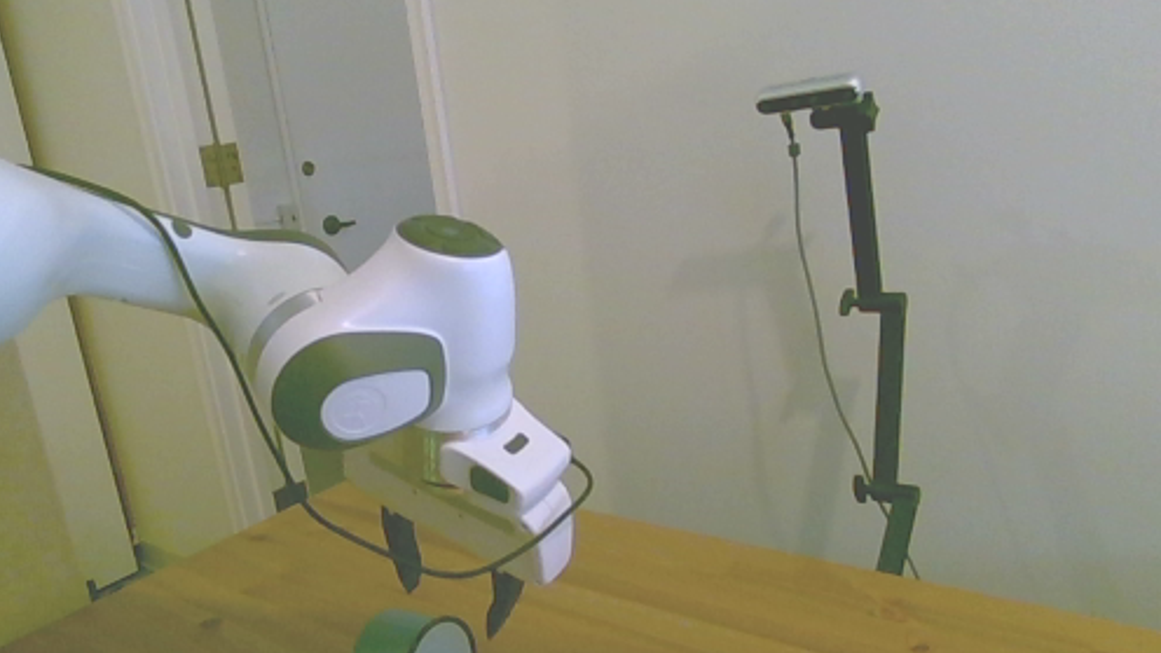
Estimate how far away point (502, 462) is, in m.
0.627
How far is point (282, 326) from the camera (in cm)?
55.7
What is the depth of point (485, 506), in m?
0.671
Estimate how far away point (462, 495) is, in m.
0.681
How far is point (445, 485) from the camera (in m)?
0.667
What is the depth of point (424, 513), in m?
0.714
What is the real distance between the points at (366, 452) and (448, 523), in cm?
8.6
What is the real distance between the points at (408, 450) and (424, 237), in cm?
16.0
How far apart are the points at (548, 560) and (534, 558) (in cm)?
1.1
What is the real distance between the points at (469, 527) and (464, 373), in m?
0.146
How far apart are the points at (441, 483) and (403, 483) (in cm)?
5.7
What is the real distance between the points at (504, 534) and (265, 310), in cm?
23.3
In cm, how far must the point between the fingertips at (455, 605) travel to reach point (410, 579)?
4.3
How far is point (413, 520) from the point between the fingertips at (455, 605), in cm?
8.5
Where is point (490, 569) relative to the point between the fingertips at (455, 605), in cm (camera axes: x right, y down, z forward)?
3.1, -4.5, -6.9
